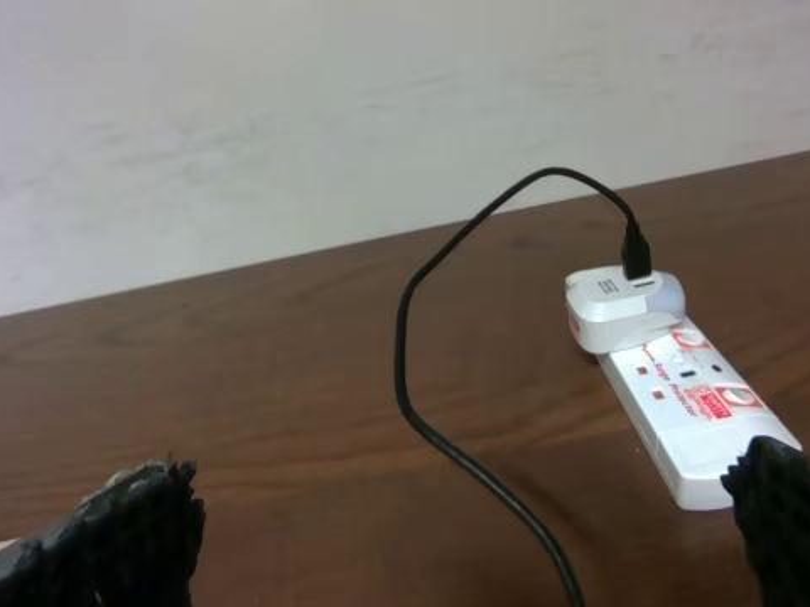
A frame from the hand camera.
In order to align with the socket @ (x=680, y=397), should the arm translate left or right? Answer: right
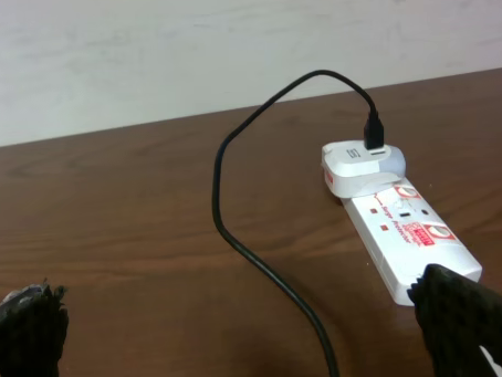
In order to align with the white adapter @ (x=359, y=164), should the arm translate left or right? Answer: right
